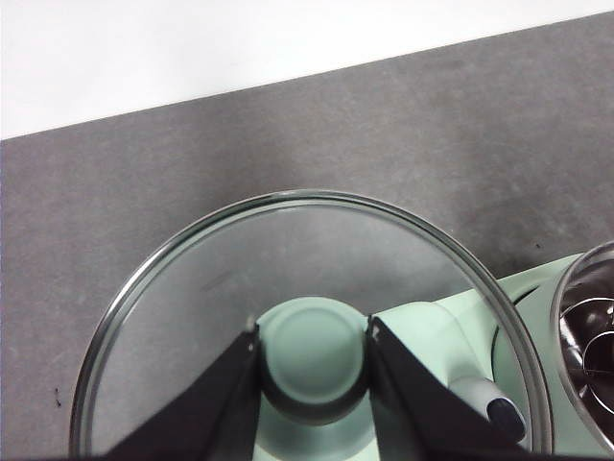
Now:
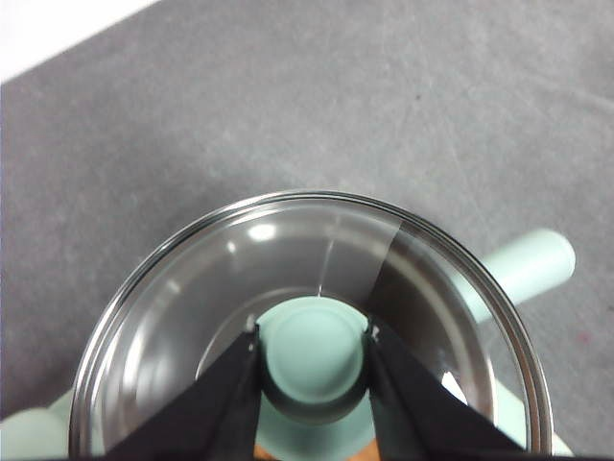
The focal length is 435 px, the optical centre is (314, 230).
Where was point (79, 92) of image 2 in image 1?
[423, 88]
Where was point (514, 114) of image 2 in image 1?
out of view
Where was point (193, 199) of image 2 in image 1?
[497, 201]
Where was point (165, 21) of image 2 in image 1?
[497, 53]
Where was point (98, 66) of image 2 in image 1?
[440, 72]
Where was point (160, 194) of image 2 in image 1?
[473, 188]
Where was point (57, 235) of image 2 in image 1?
[394, 189]
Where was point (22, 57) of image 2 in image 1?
[391, 47]
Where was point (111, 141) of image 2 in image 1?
[442, 134]
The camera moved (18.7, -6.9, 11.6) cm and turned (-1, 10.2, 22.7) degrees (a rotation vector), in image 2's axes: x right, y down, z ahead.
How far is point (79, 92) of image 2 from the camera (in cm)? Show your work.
In image 1: (423, 88)
Lens distortion: small
Corrected for the turn = (423, 88) rotated by (1, -10.2, -22.7) degrees = (282, 66)
Parallax in x = 282 - 79 = 203 px
Pixels from centre = 282 - 314 = -32 px
Depth = (focal length * move right - pixels from centre * move ahead) / parallax = (435 * 18.7 - (-32) * 11.6) / 203 = (8134.5 - (-371.2)) / 203 = 8505.7 / 203 = 41.9 cm
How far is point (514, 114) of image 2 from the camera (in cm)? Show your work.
In image 1: out of view, so can't triangulate
Depth ≈ 43.4 cm
